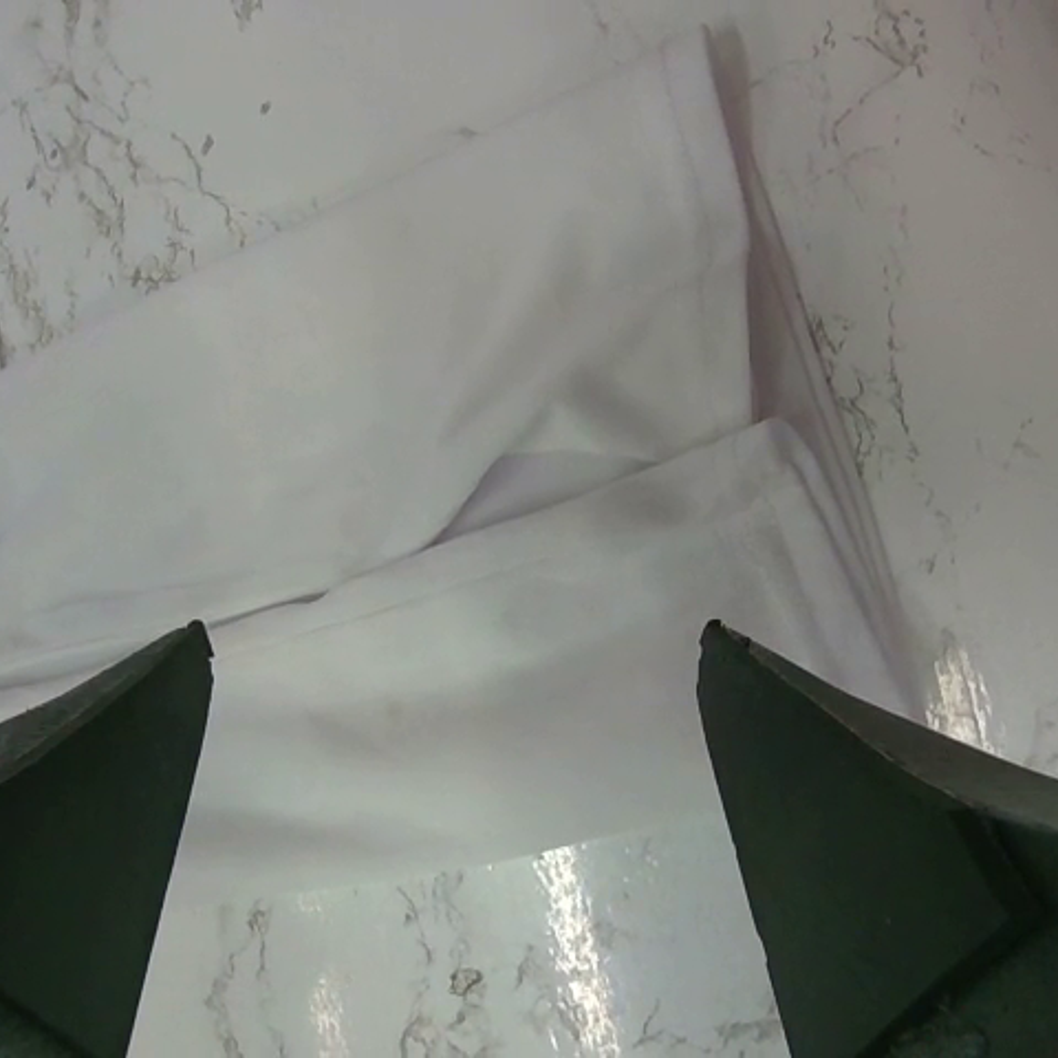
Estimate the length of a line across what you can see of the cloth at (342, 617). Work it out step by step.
Real size ≈ 22.5 cm
Endpoints: (179, 282), (462, 863)
Size in the image = √((462 − 179)² + (863 − 282)²) = 646 px
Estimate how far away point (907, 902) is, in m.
0.081
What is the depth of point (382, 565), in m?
0.279
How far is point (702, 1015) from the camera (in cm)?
23.6
